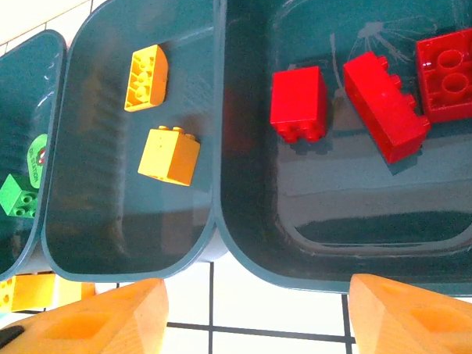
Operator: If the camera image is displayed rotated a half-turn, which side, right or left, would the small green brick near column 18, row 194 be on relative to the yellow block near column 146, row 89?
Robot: Right
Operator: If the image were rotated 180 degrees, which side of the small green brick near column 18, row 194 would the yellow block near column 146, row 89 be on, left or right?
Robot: Left
